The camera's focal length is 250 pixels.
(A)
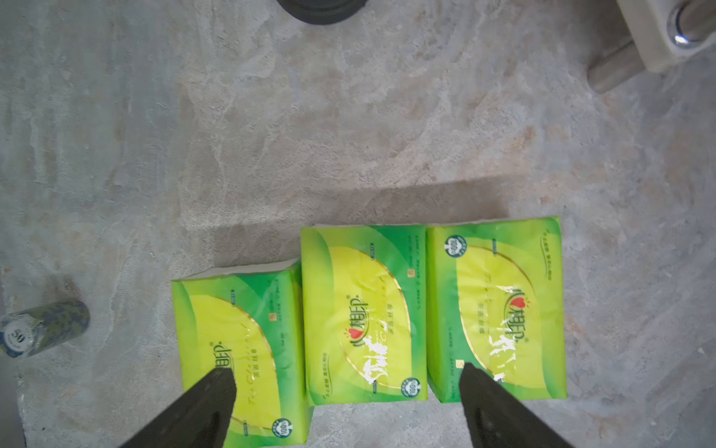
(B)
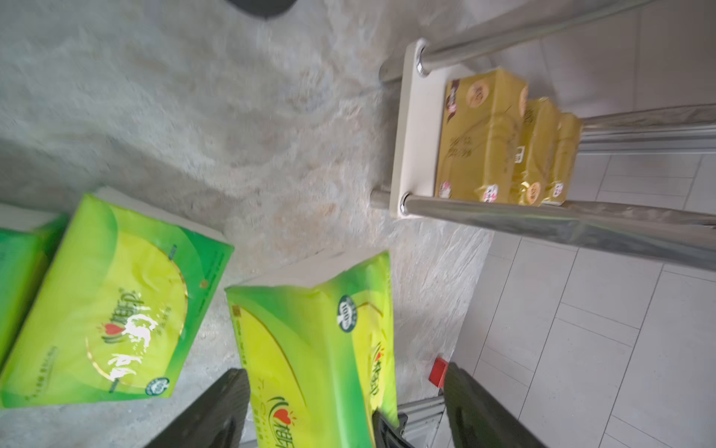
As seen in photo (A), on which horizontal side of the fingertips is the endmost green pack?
right

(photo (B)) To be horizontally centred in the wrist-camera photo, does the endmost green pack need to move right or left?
right

